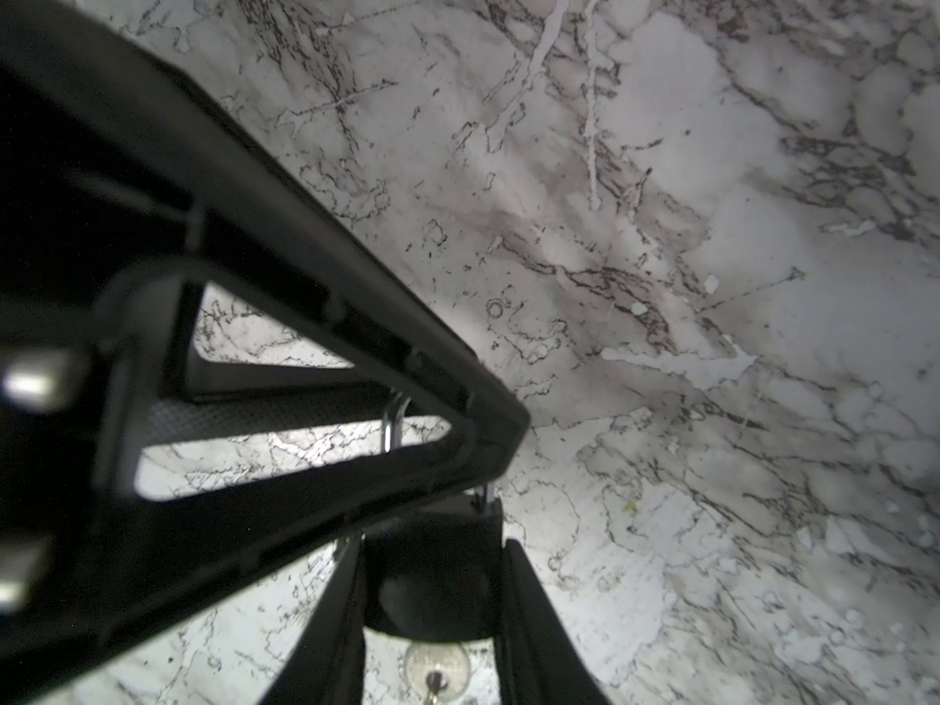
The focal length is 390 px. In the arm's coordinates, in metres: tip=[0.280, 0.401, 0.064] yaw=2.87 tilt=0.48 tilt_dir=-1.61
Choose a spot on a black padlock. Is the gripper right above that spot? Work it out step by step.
Black padlock: pixel (430, 573)
Where the gripper would land: (436, 563)
Offset right in the image ≈ 0.000 m
Offset up in the image ≈ 0.003 m
Image right, in the arm's axes = (cos(yaw), sin(yaw)) = (cos(2.87), sin(2.87)) = (-0.963, 0.268)
Image up, in the arm's axes = (-sin(yaw), cos(yaw)) = (-0.268, -0.963)
Move = offset right · image right + offset up · image up = 0.000 · (-0.963, 0.268) + 0.003 · (-0.268, -0.963) = (-0.001, -0.003) m
Goal = tip + move = (0.280, 0.401) + (-0.001, -0.003) = (0.279, 0.398) m
Distance to move = √((-0.001)² + (-0.003)²) = 0.003 m
Lined up (within 0.02 m)? 0.003 < 0.02, so yes
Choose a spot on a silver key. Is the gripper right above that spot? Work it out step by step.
Silver key: pixel (436, 668)
Where the gripper would land: (436, 563)
Offset right in the image ≈ 0.001 m
Offset up in the image ≈ -0.018 m
Image right, in the arm's axes = (cos(yaw), sin(yaw)) = (cos(2.87), sin(2.87)) = (-0.963, 0.268)
Image up, in the arm's axes = (-sin(yaw), cos(yaw)) = (-0.268, -0.963)
Move = offset right · image right + offset up · image up = 0.001 · (-0.963, 0.268) + (-0.018) · (-0.268, -0.963) = (0.004, 0.018) m
Goal = tip + move = (0.280, 0.401) + (0.004, 0.018) = (0.284, 0.419) m
Distance to move = √(0.004² + 0.018²) = 0.018 m
Lined up (within 0.02 m)? 0.018 < 0.02, so yes
